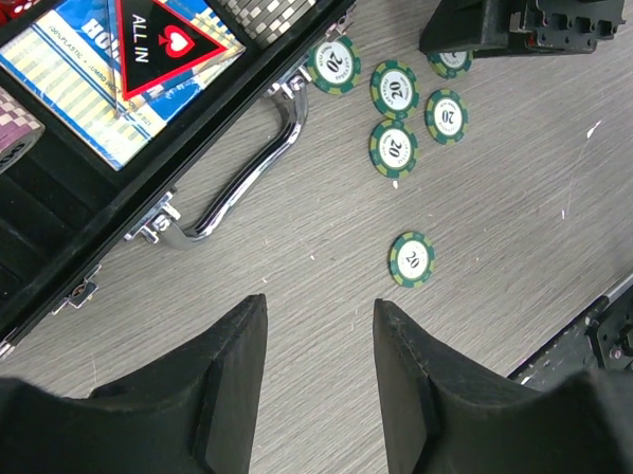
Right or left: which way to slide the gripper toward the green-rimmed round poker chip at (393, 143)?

right

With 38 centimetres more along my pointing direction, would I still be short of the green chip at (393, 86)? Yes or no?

no

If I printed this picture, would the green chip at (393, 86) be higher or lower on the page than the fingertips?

higher

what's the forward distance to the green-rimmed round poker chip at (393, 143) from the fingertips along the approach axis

17.5 centimetres

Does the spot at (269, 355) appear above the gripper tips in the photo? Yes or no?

no

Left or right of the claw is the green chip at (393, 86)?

right

